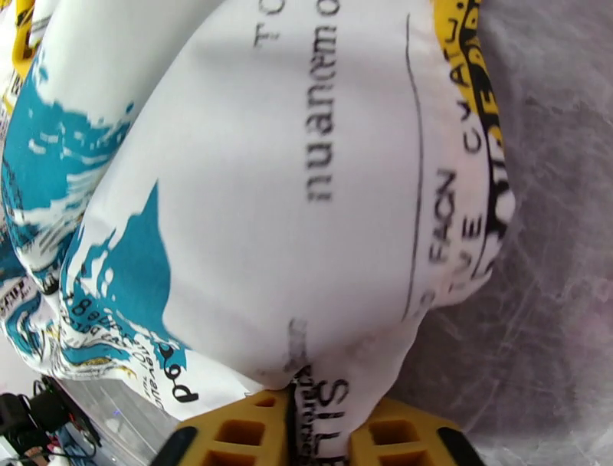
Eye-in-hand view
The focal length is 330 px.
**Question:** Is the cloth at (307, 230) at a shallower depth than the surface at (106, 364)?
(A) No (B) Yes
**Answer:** (B) Yes

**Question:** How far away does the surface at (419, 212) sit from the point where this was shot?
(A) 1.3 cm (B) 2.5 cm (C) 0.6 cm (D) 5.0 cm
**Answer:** (D) 5.0 cm

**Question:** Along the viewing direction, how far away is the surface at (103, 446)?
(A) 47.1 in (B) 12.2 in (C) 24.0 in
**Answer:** (B) 12.2 in

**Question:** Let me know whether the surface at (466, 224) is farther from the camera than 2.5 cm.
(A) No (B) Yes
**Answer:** (B) Yes

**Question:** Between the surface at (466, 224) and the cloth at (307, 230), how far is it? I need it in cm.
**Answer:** 2.6 cm

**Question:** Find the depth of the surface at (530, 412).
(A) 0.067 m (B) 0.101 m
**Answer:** (A) 0.067 m

